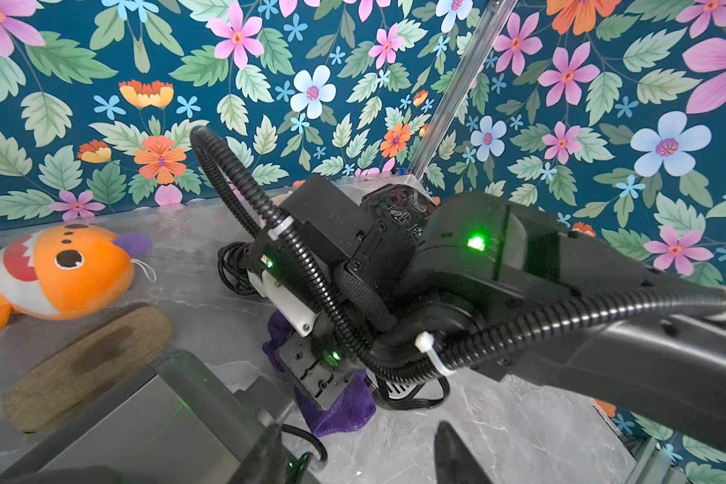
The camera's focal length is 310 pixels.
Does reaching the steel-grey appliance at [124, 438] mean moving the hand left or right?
left
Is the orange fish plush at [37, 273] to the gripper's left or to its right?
left
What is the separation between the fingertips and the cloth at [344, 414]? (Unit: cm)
25.7
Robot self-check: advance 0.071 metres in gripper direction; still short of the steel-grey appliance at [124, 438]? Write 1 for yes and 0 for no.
0
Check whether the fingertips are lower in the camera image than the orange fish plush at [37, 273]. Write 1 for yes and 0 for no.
1
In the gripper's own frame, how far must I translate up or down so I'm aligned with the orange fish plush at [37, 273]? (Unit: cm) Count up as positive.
-7.3
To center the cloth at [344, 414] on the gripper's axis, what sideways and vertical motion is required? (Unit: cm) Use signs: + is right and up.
-2.1, -19.7
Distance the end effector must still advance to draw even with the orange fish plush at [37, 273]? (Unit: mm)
228
